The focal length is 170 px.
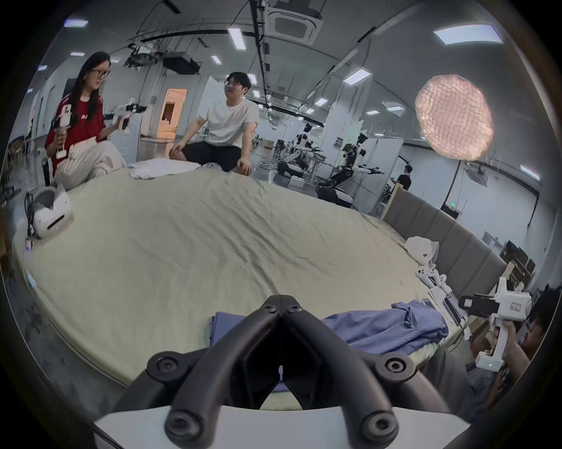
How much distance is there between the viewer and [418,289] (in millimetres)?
515

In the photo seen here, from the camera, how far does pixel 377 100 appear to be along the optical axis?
4.929 m

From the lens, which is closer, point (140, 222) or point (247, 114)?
point (140, 222)

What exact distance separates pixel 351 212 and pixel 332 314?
1046mm

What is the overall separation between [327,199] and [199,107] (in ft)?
20.105

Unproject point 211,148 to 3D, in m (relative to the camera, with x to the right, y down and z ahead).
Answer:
(-0.610, -0.667, 1.272)

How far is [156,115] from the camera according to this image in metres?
4.435

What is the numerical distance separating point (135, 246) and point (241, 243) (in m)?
0.278

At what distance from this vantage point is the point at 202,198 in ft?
1.965

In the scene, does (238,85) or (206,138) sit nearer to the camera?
(238,85)

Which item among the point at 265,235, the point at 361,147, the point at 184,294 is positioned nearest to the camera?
the point at 184,294

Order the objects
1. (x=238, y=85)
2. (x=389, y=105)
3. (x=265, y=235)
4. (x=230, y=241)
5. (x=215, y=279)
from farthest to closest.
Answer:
1. (x=389, y=105)
2. (x=238, y=85)
3. (x=265, y=235)
4. (x=230, y=241)
5. (x=215, y=279)

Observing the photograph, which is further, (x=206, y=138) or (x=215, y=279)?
(x=206, y=138)

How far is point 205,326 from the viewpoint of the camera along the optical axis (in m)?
0.218

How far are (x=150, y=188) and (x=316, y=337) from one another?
744 millimetres

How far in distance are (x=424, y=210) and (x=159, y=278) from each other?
1.461 metres

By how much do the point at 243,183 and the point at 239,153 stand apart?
0.522 meters

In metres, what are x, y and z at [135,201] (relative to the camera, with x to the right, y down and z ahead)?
(-0.495, -0.080, 0.416)

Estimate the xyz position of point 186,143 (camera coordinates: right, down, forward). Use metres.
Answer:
(-0.783, -0.672, 1.118)

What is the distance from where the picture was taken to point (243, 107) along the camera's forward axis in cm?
111.9

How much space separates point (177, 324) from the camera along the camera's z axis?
0.199 metres

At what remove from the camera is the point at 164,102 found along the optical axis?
4.333m

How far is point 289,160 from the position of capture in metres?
4.139
